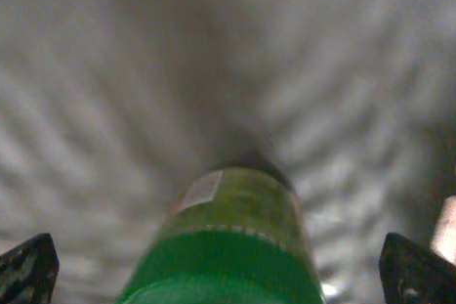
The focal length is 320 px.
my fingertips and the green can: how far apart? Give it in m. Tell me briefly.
My estimate: 0.010 meters.
